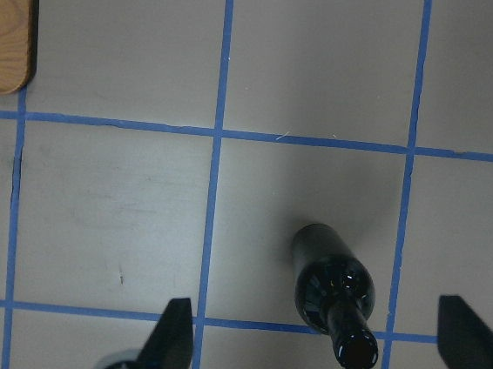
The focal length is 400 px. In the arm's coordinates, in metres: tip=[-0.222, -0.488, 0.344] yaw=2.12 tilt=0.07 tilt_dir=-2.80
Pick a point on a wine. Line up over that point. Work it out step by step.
Wine: at (335, 294)
Going straight down, the gripper lands at: (287, 197)
Offset right in the picture ~ 0.034 m
Offset up in the picture ~ -0.059 m
Picture right, in the arm's axes = (cos(yaw), sin(yaw)) = (cos(2.12), sin(2.12)) = (-0.522, 0.853)
Picture up, in the arm's axes = (-sin(yaw), cos(yaw)) = (-0.853, -0.522)
Move = offset right * picture right + offset up * picture up = 0.034 * (-0.522, 0.853) + (-0.059) * (-0.853, -0.522) = (0.033, 0.060) m
Goal = tip + move = (-0.222, -0.488) + (0.033, 0.060) = (-0.189, -0.428) m
Distance to move = sqrt(0.033**2 + 0.060**2) = 0.068 m
Lined up to begin with (within 0.02 m)? 0.068 >= 0.02, so no
